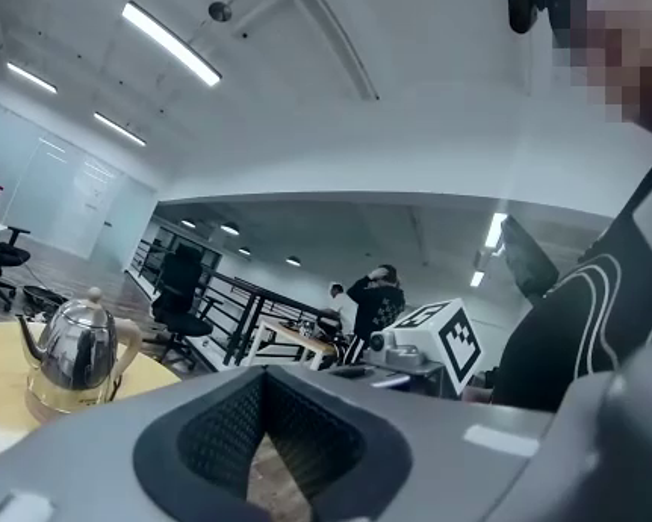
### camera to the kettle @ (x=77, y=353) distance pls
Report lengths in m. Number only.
0.20

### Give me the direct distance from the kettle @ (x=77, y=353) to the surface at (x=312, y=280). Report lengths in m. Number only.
6.89

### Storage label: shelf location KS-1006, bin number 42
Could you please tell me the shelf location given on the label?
The shelf location is KS-1006.

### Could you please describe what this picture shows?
A tilted wide-angle view from a gripper shows a large indoor room with a shiny kettle on a round table, office chairs, a dark railing, a white cube with black markers, and a few people.

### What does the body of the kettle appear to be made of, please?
It appears to be made of shiny metal.

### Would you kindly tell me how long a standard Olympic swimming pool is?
A standard Olympic swimming pool is 50 metres long.

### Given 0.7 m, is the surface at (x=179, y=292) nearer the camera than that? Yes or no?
no

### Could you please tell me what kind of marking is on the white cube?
Black-and-white square marker patterns

